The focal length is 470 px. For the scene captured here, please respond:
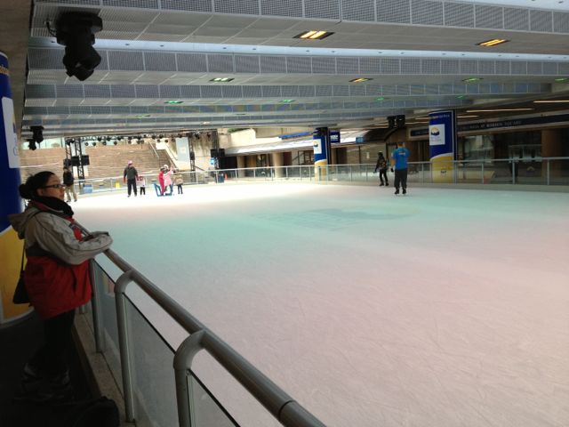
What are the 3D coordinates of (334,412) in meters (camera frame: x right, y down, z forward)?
(0.27, 1.06, 2.53)

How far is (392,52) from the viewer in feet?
35.8

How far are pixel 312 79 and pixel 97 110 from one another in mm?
8764

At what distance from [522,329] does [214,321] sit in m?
2.44

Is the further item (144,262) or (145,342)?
(144,262)

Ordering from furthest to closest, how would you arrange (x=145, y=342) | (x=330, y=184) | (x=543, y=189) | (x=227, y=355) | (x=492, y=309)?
(x=330, y=184), (x=543, y=189), (x=492, y=309), (x=145, y=342), (x=227, y=355)

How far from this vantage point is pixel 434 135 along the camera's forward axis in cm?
2064

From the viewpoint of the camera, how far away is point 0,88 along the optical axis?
15.0ft

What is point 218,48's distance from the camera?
9805 mm

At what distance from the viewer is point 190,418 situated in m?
1.48

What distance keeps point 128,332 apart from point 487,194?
13.6 metres

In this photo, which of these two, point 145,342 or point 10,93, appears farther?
point 10,93

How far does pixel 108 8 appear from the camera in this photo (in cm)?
529

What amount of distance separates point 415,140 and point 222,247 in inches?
1082

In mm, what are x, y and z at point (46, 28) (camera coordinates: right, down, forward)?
(-3001, -2328, 5965)

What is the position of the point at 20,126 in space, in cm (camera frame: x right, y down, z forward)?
(-906, -297, 1619)

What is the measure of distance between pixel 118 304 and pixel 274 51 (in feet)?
28.8

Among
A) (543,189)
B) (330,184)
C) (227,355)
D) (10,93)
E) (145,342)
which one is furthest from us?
(330,184)

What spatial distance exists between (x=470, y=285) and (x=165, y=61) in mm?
7389

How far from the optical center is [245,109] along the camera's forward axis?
19875 millimetres

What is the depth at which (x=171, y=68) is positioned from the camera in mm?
9594

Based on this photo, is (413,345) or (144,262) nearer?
(413,345)

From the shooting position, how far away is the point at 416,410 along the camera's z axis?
2518 mm
